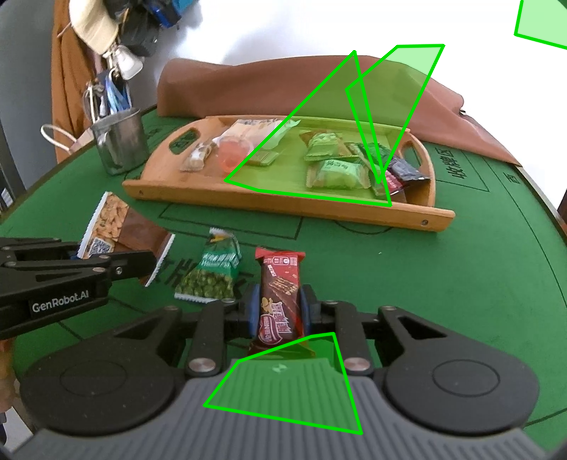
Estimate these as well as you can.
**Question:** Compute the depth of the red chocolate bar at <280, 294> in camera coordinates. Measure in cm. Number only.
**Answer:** 14.0

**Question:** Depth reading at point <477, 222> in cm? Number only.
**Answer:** 25.3

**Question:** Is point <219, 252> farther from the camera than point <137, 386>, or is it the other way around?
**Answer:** point <219, 252>

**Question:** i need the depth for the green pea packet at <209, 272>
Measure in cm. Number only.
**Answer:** 19.1

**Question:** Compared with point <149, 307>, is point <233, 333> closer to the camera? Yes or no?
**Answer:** yes

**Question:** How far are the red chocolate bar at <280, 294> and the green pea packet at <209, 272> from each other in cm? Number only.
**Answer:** 7.4

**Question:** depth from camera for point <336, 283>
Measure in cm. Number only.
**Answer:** 20.4

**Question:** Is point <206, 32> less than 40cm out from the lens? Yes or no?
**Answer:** no

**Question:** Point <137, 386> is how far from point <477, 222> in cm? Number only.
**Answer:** 34.1

